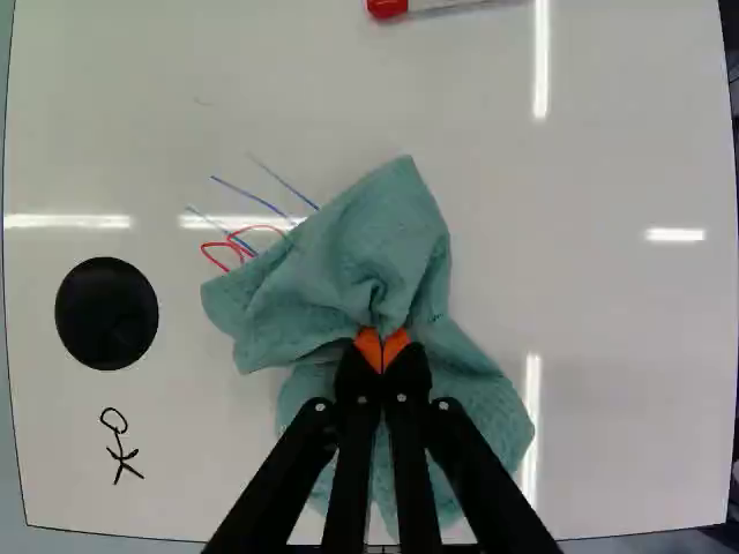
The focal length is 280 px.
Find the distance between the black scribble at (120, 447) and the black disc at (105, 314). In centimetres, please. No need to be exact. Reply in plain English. About 11 centimetres apart.
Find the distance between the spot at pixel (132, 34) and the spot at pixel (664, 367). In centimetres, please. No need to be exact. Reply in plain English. About 50 centimetres apart.
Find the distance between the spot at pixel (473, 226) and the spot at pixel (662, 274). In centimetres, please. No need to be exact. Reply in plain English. About 15 centimetres apart.
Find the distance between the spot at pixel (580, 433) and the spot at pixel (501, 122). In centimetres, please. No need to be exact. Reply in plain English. About 25 centimetres apart.
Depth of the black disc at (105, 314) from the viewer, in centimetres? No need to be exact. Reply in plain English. Estimated at 22 centimetres.
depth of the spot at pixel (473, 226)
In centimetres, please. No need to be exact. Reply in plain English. Approximately 21 centimetres.
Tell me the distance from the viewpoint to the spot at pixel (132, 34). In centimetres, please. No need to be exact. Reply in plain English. The depth is 21 centimetres.
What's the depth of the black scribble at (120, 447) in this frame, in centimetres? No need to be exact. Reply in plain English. The black scribble at (120, 447) sits about 22 centimetres away.
